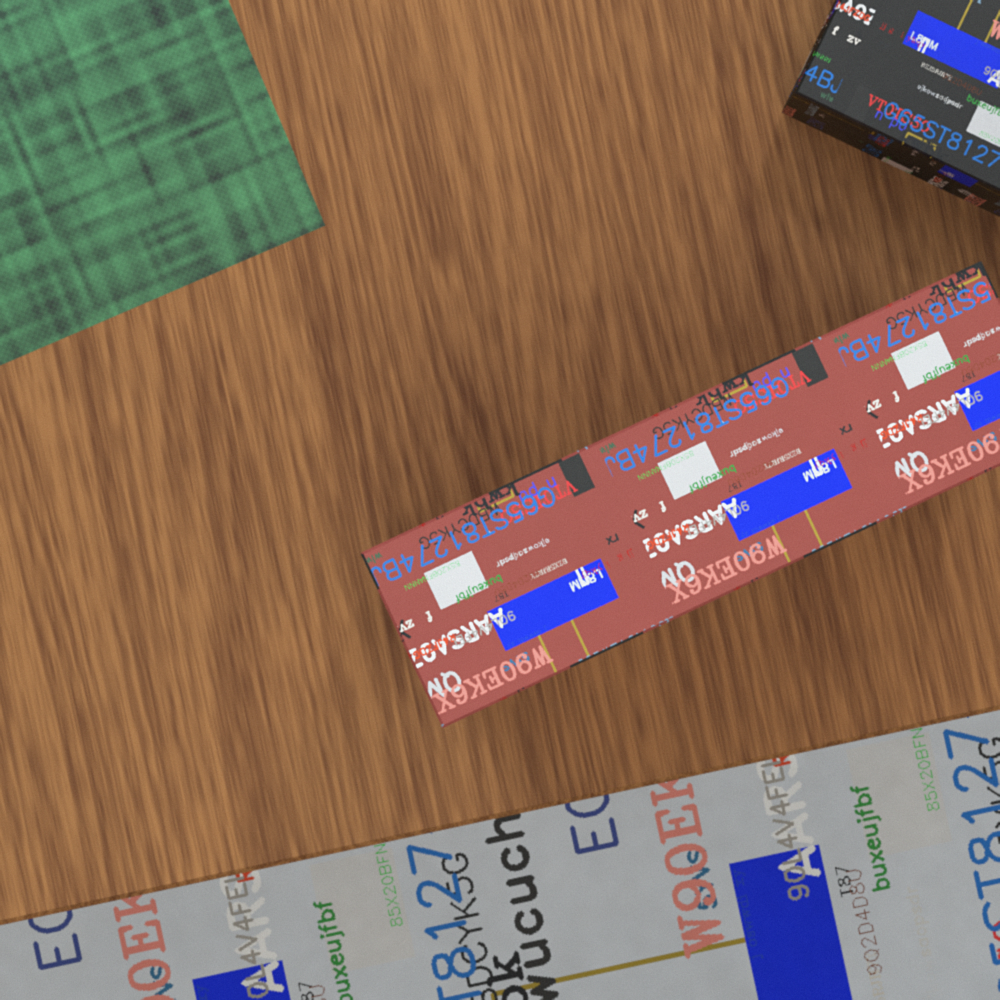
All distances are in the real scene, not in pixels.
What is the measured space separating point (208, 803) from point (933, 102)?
0.361 m

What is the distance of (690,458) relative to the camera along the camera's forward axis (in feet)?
3.747

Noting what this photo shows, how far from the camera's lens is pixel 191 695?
1.403 metres

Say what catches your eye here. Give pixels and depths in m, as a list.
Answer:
- box [699, 498]: 1.142 m

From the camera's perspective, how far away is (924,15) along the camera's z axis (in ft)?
4.393

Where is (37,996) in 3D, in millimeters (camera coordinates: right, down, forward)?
(-258, 277, 2159)

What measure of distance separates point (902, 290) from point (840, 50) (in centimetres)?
10.6

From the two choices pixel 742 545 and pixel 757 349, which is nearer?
pixel 742 545

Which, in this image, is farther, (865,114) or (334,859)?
(334,859)

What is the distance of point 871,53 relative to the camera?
4.393 ft

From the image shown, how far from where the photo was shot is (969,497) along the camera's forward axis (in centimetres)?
140.3

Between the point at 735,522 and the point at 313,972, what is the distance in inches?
41.85

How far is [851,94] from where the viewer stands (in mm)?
1339

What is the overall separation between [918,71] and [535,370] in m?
0.178

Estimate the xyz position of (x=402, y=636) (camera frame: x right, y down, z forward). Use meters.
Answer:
(-0.029, 0.040, 1.142)

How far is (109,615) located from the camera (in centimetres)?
140.3

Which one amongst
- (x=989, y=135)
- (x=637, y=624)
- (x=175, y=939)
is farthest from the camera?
(x=175, y=939)

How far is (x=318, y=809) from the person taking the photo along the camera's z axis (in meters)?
1.403
